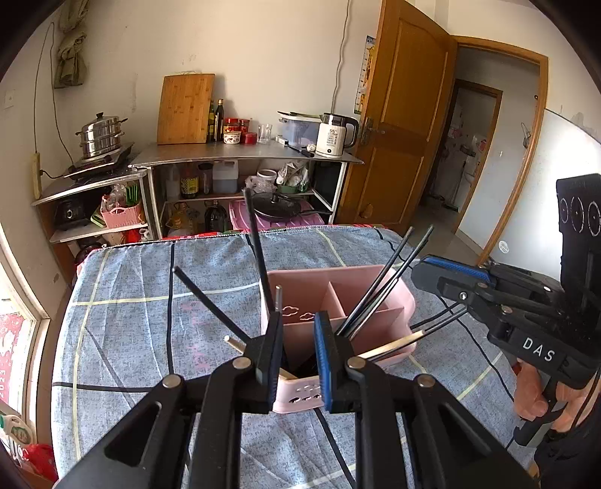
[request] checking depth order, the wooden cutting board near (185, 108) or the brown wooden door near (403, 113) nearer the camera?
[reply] The wooden cutting board.
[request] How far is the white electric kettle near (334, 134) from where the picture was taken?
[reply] Around 104.5 cm.
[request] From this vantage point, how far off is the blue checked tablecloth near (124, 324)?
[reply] Around 26.6 cm.
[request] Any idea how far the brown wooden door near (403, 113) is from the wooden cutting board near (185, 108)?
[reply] Around 134.1 cm.
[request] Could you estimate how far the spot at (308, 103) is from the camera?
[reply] Around 128.1 cm.
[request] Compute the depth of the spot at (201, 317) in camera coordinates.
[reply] Around 30.9 cm.
